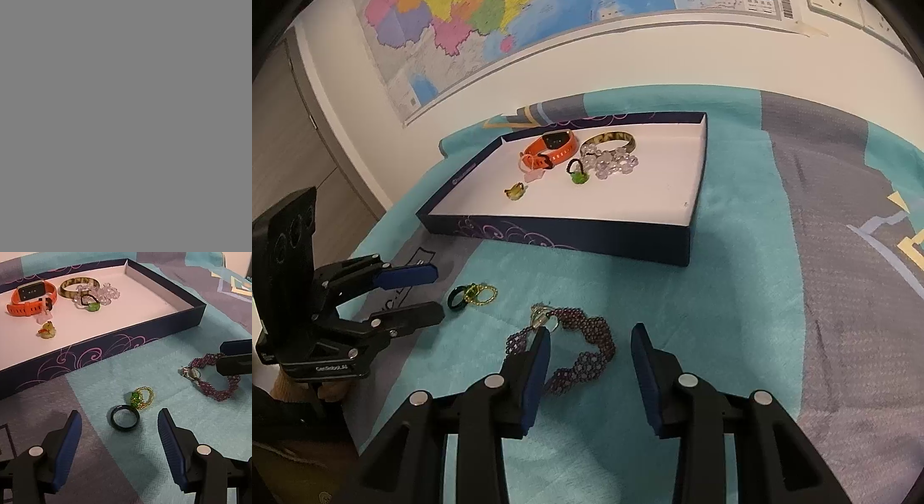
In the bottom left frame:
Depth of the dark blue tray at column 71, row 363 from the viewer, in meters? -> 0.158m
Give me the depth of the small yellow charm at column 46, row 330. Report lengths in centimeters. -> 18.2cm
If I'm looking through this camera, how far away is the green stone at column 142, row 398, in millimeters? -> 149mm
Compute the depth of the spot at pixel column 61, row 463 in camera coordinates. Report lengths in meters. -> 0.076m
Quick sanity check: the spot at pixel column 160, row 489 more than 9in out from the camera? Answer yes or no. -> no
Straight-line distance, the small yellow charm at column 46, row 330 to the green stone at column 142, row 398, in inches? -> 4.7in
